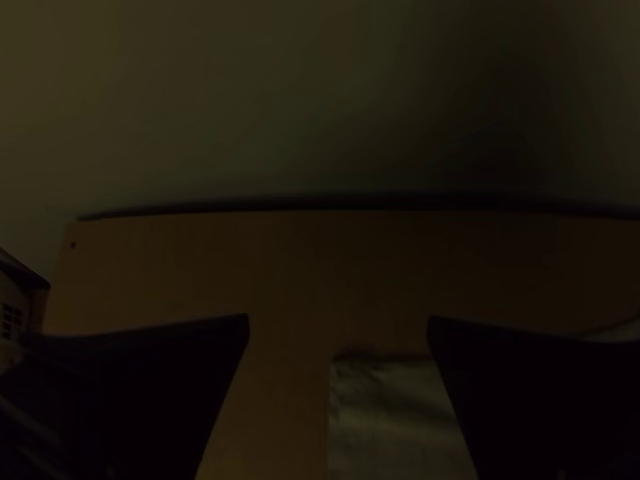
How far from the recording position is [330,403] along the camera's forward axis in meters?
0.172

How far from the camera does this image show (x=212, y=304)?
0.205m

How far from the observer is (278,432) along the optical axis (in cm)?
16.5

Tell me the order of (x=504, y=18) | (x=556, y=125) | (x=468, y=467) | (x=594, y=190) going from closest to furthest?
(x=504, y=18) → (x=468, y=467) → (x=556, y=125) → (x=594, y=190)

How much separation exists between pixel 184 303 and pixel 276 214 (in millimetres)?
97

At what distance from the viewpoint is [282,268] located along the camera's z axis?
0.214 metres

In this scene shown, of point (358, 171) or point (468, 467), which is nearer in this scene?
point (468, 467)

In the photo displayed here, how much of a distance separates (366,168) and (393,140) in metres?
0.034

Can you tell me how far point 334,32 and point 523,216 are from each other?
20.4 cm

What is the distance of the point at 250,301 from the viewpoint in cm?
20.5

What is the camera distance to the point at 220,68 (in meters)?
0.151

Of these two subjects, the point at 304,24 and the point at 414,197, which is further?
the point at 414,197

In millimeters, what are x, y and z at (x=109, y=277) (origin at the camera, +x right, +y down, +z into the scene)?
(-183, 32, 220)

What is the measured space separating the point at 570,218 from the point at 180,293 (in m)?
0.339

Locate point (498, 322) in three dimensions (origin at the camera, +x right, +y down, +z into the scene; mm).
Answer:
(124, 58, 184)

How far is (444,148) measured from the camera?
211mm

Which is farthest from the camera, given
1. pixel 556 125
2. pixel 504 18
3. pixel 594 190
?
pixel 594 190

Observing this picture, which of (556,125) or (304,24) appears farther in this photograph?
(556,125)

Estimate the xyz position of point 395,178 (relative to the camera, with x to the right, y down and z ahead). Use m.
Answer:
(0.061, -0.051, 0.243)

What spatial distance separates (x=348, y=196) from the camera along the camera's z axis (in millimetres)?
251

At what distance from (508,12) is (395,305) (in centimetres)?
19.7

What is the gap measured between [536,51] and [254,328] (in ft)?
0.838

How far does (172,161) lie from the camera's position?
0.219 metres
